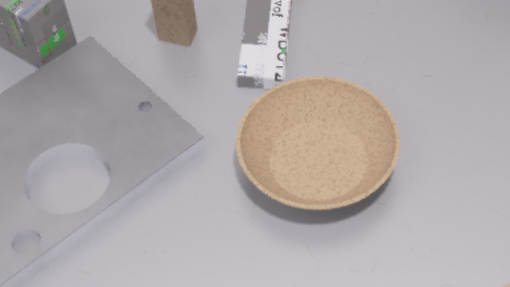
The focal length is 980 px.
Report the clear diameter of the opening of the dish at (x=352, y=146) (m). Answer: 0.09
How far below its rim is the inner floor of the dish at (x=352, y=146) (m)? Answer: 0.02
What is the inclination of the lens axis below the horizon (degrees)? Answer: 54
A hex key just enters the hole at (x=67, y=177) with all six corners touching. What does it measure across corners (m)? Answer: 0.05
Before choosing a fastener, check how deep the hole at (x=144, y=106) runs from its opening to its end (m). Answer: 0.01
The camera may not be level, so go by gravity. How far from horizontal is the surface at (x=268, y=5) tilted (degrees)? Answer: 0
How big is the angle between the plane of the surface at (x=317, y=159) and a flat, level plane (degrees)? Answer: 0
